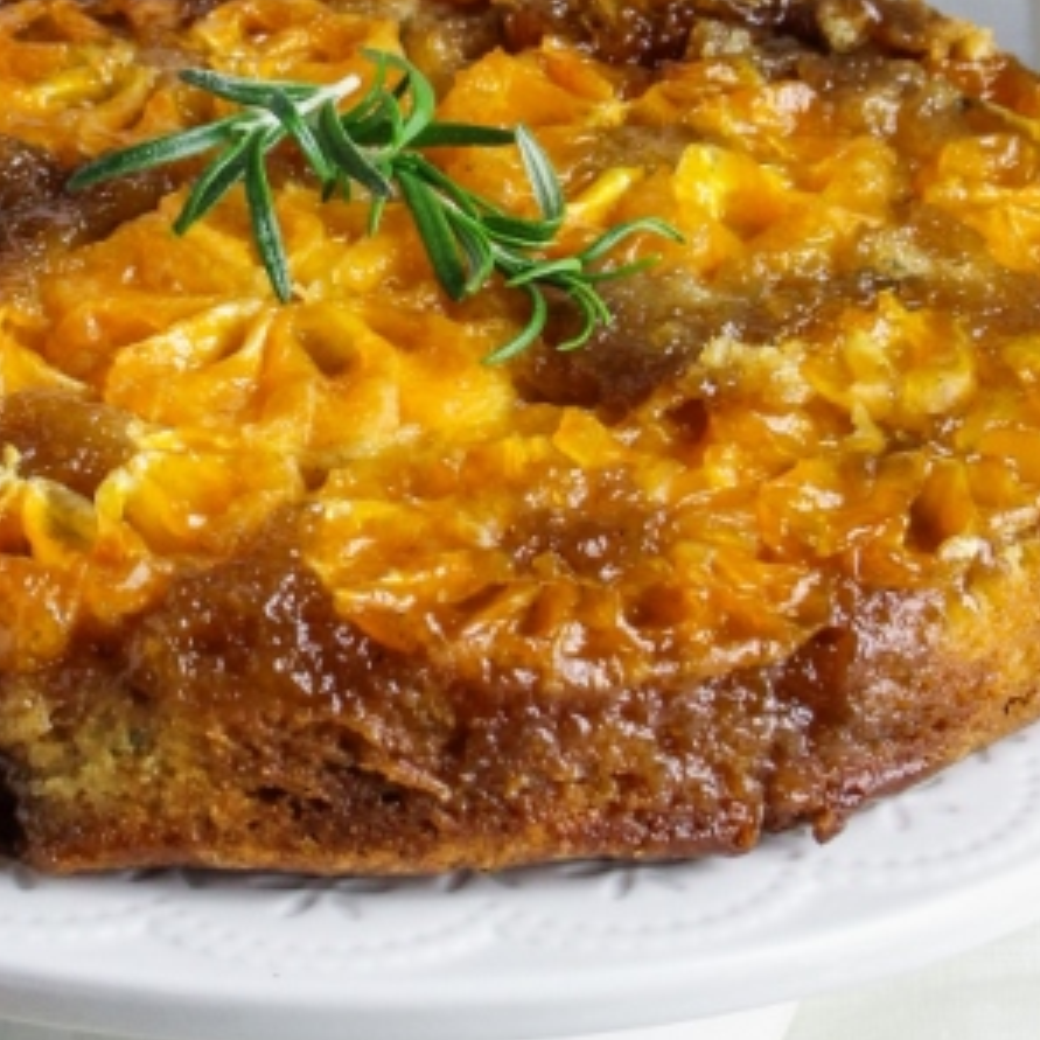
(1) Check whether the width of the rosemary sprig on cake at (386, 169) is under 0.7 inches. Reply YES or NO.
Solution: NO
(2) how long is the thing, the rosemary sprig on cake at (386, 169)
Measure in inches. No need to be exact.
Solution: about 3 inches
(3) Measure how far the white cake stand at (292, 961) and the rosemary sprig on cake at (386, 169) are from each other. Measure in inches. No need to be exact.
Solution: about 5 inches
